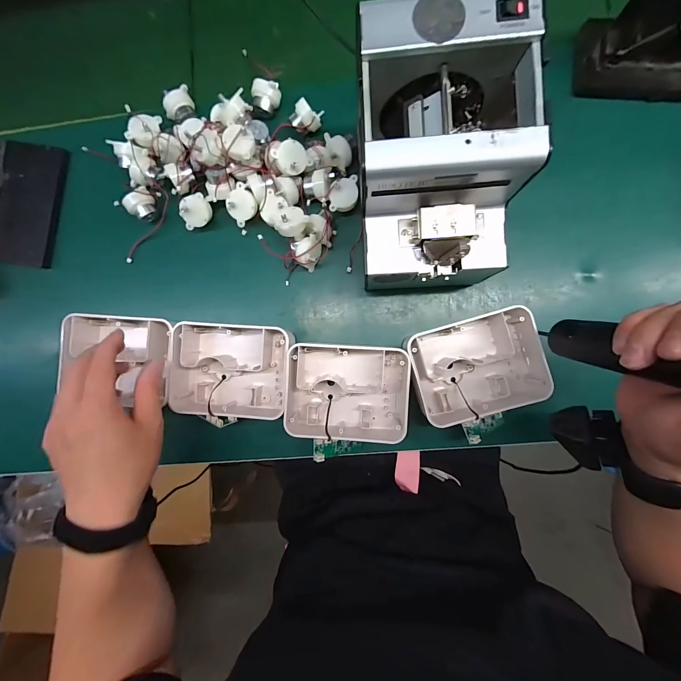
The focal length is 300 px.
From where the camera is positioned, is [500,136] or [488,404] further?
[488,404]

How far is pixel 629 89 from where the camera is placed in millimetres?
326

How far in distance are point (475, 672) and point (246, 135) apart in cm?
51.7

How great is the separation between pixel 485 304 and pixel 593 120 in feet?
0.927

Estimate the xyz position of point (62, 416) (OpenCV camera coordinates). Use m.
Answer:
(-0.220, 0.060, 0.240)

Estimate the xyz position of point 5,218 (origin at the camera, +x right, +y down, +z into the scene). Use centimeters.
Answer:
(-41.3, -15.1, 37.5)

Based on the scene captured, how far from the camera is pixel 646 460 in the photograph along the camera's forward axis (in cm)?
21.5

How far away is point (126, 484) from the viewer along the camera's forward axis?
254mm

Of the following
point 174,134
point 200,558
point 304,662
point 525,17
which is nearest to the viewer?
point 525,17

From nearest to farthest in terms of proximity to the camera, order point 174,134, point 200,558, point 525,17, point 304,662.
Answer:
point 525,17 → point 304,662 → point 174,134 → point 200,558

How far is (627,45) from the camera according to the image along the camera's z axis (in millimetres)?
303

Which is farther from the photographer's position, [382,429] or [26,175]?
[26,175]

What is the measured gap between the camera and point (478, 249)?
10.49 inches

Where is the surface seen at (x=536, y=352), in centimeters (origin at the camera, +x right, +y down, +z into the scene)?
(19.8, 1.2, 30.7)

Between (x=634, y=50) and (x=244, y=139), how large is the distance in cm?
40.1

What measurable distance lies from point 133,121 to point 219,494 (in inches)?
37.86

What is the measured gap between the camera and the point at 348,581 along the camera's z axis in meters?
0.297

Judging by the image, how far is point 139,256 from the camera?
0.378 metres

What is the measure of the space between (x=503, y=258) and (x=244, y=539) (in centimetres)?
126.6

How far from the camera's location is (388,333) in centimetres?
35.3

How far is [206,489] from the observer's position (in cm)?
68.5

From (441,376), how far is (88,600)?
0.369 metres
